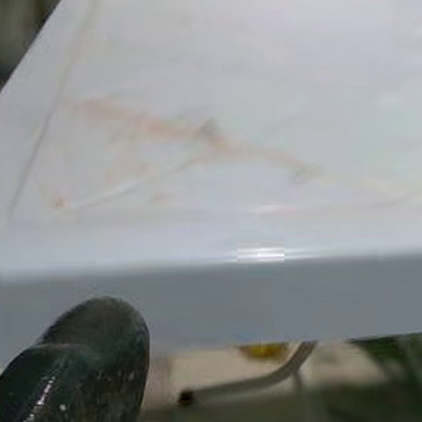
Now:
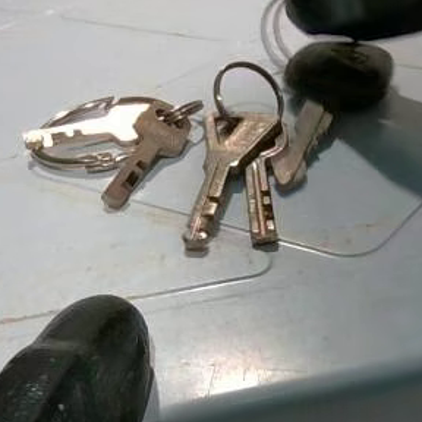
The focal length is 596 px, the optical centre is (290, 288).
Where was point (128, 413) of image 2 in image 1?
on the gripper
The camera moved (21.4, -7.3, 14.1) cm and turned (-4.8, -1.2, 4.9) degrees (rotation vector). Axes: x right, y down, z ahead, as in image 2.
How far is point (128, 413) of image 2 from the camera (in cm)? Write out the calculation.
In image 1: it moves with the camera, so can't triangulate
Depth by eye: about 9.0 cm
